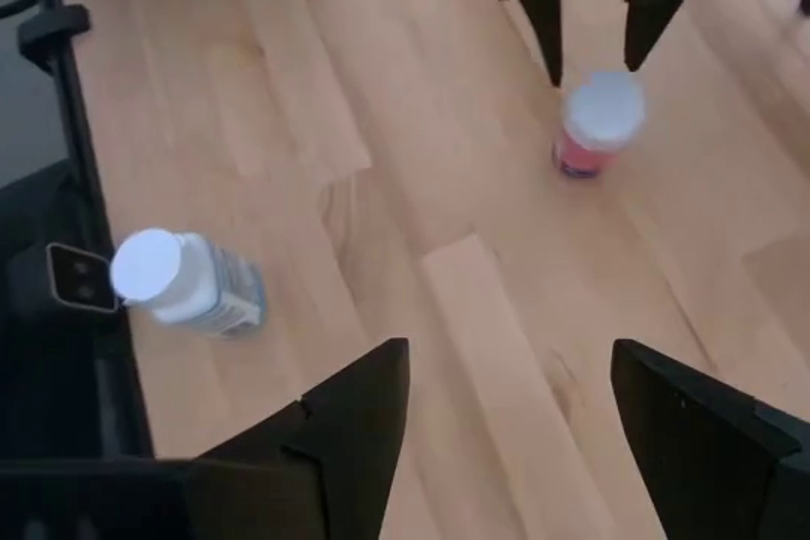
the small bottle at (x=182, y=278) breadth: 4.9 centimeters
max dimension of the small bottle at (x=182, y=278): 8.6 centimeters
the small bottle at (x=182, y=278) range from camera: 24.7 centimeters
